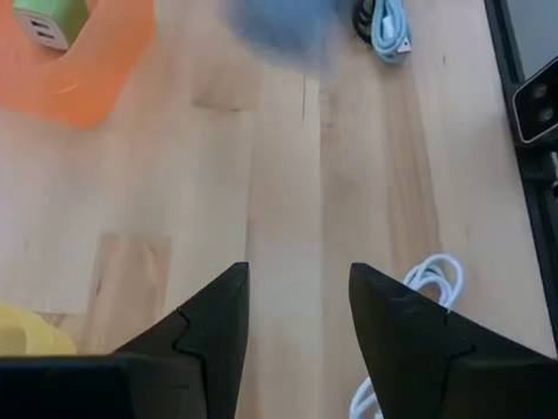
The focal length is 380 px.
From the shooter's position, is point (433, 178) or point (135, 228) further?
point (433, 178)

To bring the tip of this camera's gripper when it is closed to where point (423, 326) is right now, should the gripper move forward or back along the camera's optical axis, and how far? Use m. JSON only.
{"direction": "back", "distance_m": 0.042}

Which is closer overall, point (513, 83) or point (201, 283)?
point (201, 283)

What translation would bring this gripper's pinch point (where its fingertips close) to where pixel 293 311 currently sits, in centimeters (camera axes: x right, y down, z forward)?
(0.2, 3.8, 10.6)

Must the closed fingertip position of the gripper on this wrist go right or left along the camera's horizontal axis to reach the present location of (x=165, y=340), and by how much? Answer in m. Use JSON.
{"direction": "left", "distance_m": 0.025}

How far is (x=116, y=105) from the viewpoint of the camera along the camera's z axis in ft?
0.821

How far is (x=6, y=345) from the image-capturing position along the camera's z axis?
0.193 m

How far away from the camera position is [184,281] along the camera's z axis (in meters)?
0.215

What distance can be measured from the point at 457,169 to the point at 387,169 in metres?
0.049

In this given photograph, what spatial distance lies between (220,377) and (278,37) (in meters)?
0.269

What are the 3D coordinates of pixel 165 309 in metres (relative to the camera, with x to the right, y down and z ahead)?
(-0.064, 0.056, 0.209)

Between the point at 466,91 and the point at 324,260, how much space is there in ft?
0.566

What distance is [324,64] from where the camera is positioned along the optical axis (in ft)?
0.918

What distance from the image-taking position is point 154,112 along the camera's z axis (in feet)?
0.824

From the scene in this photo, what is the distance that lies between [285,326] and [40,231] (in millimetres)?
154

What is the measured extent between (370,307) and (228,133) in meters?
0.187

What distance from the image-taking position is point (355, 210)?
0.242 metres

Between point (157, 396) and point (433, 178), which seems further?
point (433, 178)

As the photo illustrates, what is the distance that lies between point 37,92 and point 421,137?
0.251 m

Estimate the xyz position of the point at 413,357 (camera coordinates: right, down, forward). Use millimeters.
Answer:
(25, 28, 70)

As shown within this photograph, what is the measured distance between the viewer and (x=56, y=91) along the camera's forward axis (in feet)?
0.725

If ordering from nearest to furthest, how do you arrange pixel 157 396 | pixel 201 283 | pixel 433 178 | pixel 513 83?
pixel 157 396
pixel 201 283
pixel 433 178
pixel 513 83

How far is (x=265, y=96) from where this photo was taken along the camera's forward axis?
0.265 metres

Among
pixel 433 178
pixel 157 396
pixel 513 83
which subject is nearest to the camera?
pixel 157 396

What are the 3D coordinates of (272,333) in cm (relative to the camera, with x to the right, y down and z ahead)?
(-0.4, 7.0, 21.1)

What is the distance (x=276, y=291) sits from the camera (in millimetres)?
219

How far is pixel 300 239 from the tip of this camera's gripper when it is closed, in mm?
122
